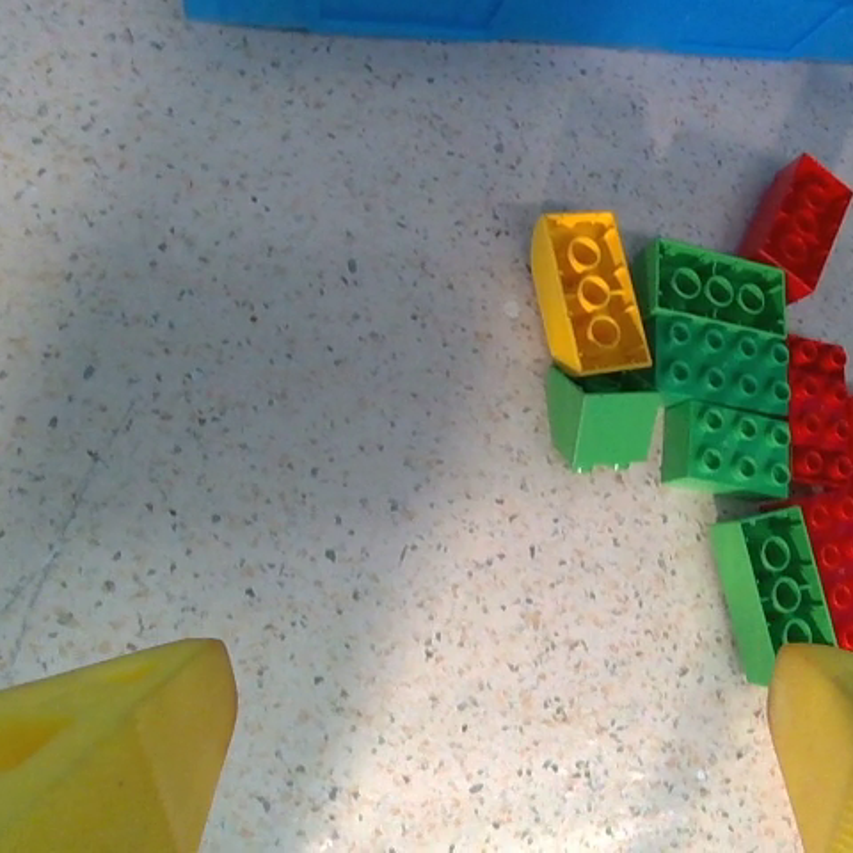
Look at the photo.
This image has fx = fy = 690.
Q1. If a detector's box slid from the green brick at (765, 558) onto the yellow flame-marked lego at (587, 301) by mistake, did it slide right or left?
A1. left

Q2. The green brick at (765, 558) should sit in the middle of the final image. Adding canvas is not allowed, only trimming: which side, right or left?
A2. left

